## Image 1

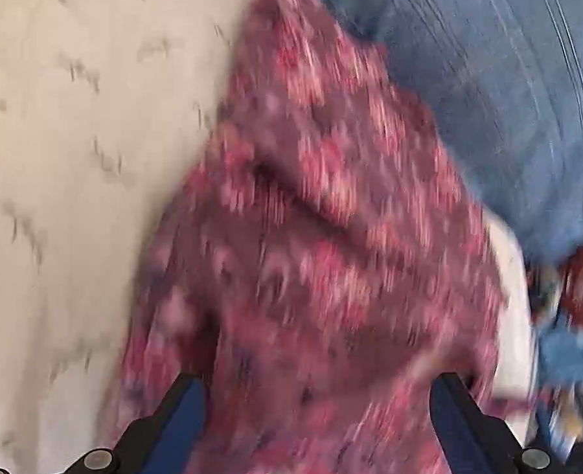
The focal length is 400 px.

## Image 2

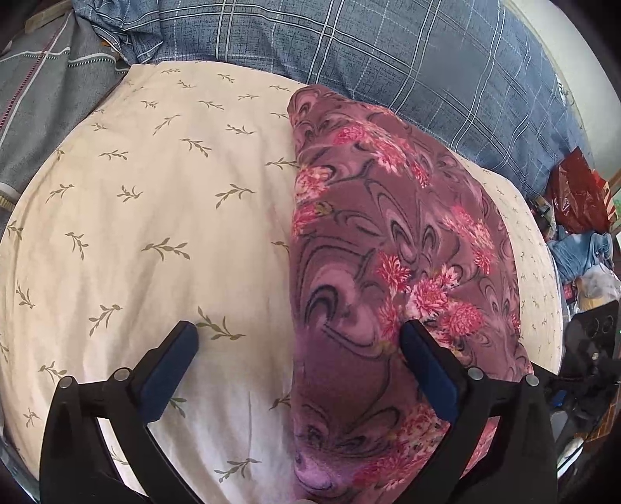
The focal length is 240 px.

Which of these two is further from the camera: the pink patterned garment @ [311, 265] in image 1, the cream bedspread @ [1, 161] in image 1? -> That would be the pink patterned garment.
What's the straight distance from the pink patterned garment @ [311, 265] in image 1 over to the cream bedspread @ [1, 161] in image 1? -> 6.4 inches or so.
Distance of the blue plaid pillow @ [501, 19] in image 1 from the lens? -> About 14.1 inches from the camera.
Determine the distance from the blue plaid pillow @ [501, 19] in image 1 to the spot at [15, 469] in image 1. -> Looks like 21.1 inches.
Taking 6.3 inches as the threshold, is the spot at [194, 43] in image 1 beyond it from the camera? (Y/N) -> Y.
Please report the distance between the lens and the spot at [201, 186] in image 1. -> 6.8 inches, roughly.
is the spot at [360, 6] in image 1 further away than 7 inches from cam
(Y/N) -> Y.
